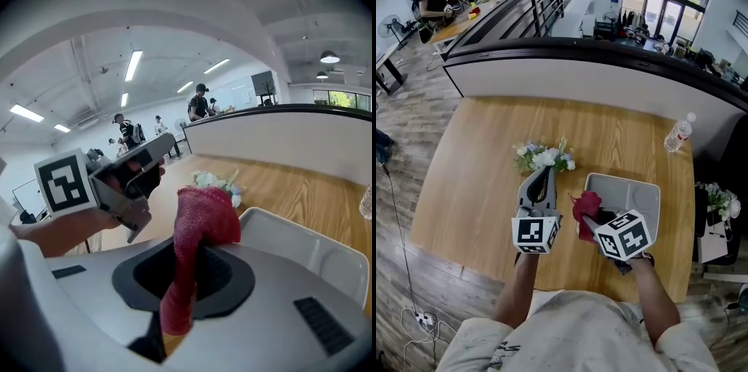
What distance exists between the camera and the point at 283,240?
0.13m

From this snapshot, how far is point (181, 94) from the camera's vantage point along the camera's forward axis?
190.65 inches

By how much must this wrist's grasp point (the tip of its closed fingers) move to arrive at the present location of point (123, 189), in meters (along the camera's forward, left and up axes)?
(0.027, 0.077, 0.045)

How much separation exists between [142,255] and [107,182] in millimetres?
97

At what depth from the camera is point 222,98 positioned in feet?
12.98

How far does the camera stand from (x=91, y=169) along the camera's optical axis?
10.1 cm

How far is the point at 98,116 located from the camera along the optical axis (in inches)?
147.54

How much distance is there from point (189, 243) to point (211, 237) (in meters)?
0.02

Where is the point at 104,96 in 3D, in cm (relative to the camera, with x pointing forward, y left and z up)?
(306.9, 331.6, 355.9)

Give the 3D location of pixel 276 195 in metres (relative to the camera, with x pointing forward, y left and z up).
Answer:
(0.304, -0.300, -0.034)

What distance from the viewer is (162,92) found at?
455.0cm

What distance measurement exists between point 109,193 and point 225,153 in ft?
2.25

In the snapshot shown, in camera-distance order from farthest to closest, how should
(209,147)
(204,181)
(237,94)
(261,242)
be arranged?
(237,94)
(209,147)
(204,181)
(261,242)

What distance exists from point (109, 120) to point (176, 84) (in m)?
3.62

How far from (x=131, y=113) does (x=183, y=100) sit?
2.77 metres

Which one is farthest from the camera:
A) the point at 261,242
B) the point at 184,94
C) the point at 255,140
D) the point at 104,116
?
the point at 184,94

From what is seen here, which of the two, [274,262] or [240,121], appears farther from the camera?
[240,121]

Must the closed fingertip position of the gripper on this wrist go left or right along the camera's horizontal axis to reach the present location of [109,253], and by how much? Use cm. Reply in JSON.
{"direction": "left", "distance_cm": 4.7}

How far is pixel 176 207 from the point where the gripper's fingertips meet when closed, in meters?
0.33

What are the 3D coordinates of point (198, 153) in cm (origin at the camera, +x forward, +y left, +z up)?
(88.4, -10.5, 27.4)

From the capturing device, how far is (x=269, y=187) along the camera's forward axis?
343 millimetres

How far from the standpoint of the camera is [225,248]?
7.6 cm

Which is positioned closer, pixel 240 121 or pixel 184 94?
pixel 240 121

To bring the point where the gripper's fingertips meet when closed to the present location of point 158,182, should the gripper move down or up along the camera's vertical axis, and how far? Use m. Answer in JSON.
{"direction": "up", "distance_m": 0.058}

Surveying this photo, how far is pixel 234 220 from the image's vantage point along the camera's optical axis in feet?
0.34

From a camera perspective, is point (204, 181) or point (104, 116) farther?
point (104, 116)

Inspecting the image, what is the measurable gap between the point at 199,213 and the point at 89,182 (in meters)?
0.12
